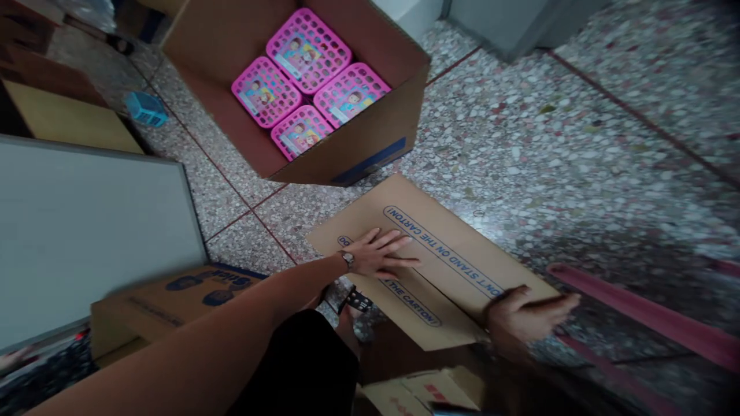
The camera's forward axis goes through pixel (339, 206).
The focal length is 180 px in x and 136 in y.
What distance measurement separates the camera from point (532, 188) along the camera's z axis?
53.5 centimetres

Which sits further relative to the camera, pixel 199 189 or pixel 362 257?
pixel 199 189

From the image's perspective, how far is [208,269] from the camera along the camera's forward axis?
37.89 inches

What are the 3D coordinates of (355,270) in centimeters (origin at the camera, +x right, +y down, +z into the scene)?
(3.5, 18.4, 39.2)

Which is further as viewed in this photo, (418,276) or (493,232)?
(493,232)

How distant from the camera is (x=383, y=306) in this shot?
0.411 meters

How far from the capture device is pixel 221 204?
98.0 centimetres

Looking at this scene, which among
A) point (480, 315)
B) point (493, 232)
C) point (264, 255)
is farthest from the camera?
point (264, 255)

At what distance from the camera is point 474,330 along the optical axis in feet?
1.140

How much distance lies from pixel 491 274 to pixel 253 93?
2.409 feet

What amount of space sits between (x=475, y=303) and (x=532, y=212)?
0.441 m

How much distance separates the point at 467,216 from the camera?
59.7 centimetres

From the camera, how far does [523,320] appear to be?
0.301 m

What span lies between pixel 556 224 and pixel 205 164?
1469 millimetres

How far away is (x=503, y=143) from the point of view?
54.4cm

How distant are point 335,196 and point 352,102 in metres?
0.440

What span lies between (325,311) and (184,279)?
0.687 m

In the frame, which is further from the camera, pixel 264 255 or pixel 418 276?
pixel 264 255

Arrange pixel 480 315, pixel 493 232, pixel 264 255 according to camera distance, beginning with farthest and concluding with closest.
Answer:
1. pixel 264 255
2. pixel 493 232
3. pixel 480 315

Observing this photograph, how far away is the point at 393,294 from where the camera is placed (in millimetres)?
397

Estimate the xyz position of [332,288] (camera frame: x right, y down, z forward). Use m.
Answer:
(-0.031, 0.484, 0.808)

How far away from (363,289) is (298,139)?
1.601 feet

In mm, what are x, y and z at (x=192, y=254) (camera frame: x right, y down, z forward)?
(-802, 344, 993)
